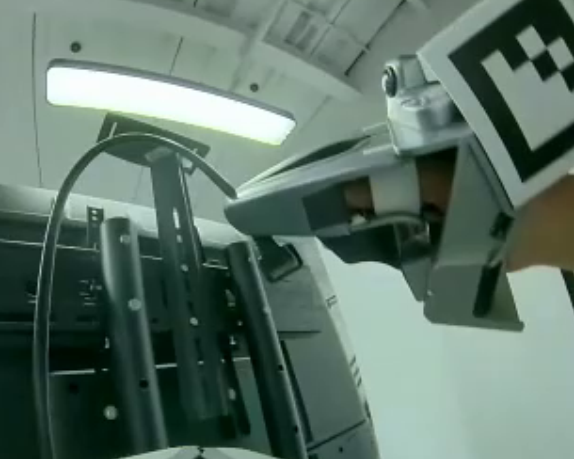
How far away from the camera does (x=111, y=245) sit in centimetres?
30.5

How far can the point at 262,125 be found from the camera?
1.463m

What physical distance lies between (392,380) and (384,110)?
1427 millimetres

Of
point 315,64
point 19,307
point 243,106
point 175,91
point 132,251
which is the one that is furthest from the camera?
point 315,64

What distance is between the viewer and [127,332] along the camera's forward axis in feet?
0.830

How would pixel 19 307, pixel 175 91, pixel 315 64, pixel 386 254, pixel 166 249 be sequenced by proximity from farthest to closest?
pixel 315 64
pixel 175 91
pixel 166 249
pixel 19 307
pixel 386 254

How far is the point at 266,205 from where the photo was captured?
0.521ft

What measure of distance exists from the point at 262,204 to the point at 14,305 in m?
0.294

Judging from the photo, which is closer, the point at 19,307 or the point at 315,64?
the point at 19,307

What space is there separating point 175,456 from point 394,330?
1.532 m

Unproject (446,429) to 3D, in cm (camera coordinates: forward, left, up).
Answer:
(108.3, -79.2, -82.2)

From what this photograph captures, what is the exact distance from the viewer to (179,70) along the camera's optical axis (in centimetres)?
145.7

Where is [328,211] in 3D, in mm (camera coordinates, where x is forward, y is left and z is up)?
(146, -20, 9)

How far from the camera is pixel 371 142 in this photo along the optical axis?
0.152 m

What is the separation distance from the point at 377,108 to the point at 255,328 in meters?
1.641

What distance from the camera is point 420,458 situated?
3.659ft

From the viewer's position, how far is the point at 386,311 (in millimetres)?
1481

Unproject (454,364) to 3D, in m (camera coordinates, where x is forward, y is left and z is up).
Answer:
(1.164, -0.775, -0.532)

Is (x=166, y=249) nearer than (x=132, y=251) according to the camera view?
No

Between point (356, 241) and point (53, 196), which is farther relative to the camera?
point (53, 196)

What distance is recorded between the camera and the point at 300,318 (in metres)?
0.564

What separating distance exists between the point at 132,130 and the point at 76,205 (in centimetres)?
20.8

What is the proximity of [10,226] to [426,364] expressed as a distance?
5.184 ft
